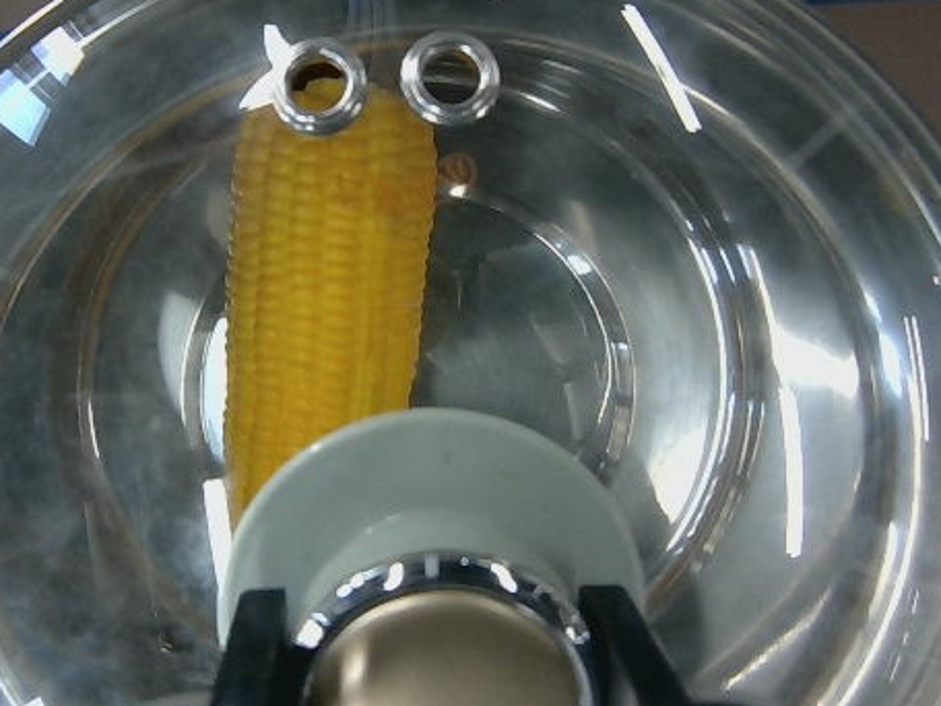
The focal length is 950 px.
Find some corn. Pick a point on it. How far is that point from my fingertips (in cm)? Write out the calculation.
Where the fingertips would meet: at (432, 639), depth ≈ 16.0 cm
Corn: at (325, 290), depth ≈ 22.6 cm
Ahead = object depth − fingertip depth = 22.6 − 16.0 = 6.6 cm
Right of the fingertips ≈ -2.1 cm
Down from the fingertips ≈ -5.8 cm
Distance = √(ahead² + right² + down²) = √(6.6² + (-2.1)² + (-5.8)²) = 9.0 cm
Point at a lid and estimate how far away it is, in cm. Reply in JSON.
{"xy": [727, 310], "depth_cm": 26.3}
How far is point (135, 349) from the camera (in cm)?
25.1
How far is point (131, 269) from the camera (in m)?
0.237
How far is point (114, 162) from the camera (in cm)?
19.3
